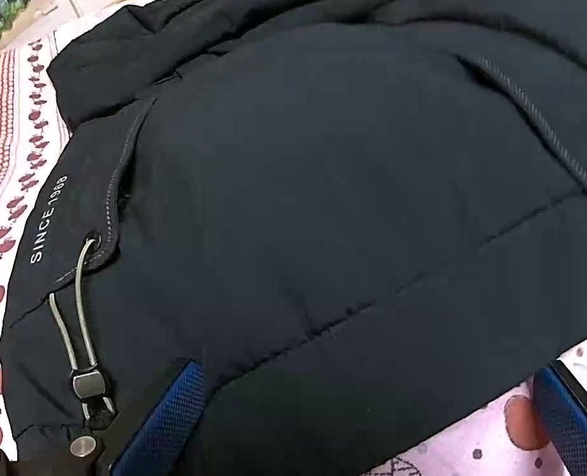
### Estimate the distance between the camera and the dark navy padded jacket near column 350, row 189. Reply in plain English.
Along the camera's viewing axis, the dark navy padded jacket near column 350, row 189 is 0.114 metres out.

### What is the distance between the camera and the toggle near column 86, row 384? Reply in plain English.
From the lens, the toggle near column 86, row 384 is about 0.105 metres away.

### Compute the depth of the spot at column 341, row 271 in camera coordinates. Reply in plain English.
The range from the camera to the spot at column 341, row 271 is 0.107 metres.

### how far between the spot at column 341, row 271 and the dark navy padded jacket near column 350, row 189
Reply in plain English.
The spot at column 341, row 271 and the dark navy padded jacket near column 350, row 189 are 0.025 metres apart.

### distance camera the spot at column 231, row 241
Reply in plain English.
Measured from the camera, the spot at column 231, row 241 is 0.115 metres away.

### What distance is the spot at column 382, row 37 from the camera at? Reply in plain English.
Along the camera's viewing axis, the spot at column 382, row 37 is 0.151 metres out.

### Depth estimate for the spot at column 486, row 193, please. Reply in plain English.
Along the camera's viewing axis, the spot at column 486, row 193 is 0.106 metres out.

